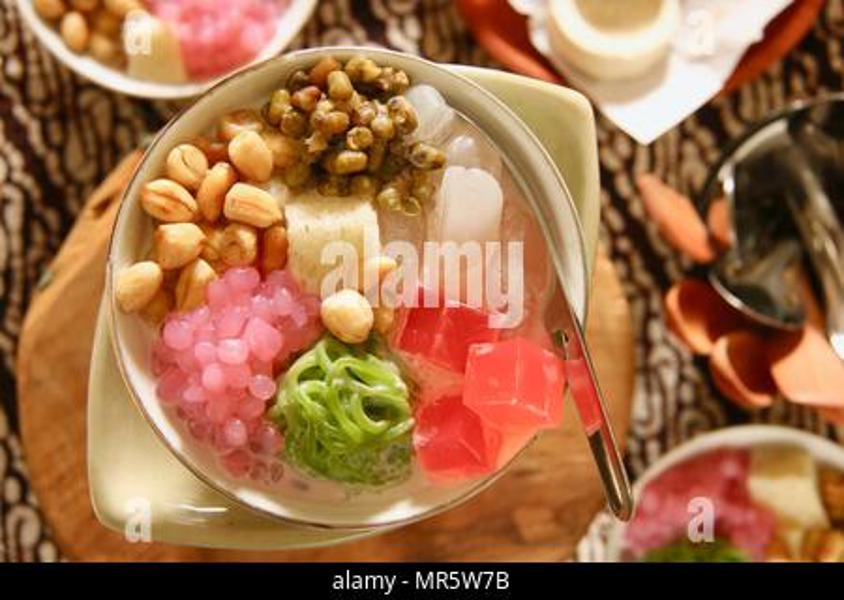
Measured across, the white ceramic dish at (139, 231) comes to 13.0 centimeters.
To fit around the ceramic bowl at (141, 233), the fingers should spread 13.0 centimeters.
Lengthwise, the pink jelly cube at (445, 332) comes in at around 2.8 centimeters.
